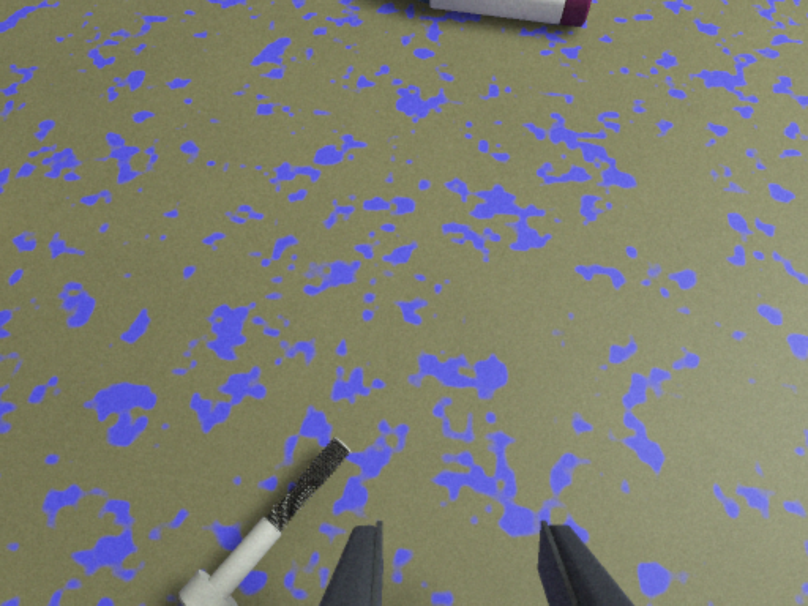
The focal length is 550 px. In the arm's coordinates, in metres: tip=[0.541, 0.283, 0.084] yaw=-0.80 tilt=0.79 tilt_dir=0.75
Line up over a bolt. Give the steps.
Bolt: at (261, 535)
Going straight down, the gripper lands at: (447, 559)
Gap right in the picture: about -0.042 m
Gap up in the picture: about 0.004 m
Picture right, in the arm's axes = (cos(yaw), sin(yaw)) = (cos(-0.80), sin(-0.80)) = (0.697, -0.717)
Picture up, in the arm's axes = (-sin(yaw), cos(yaw)) = (0.717, 0.697)
Move = gap right * picture right + gap up * picture up = -0.042 * (0.697, -0.717) + 0.004 * (0.717, 0.697) = (-0.026, 0.033) m
Target = tip + move = (0.541, 0.283) + (-0.026, 0.033) = (0.515, 0.316) m
Distance to move = sqrt((-0.026)^2 + 0.033^2) = 0.042 m
Lined up before moving (within 0.02 m)? 0.042 >= 0.02, so no
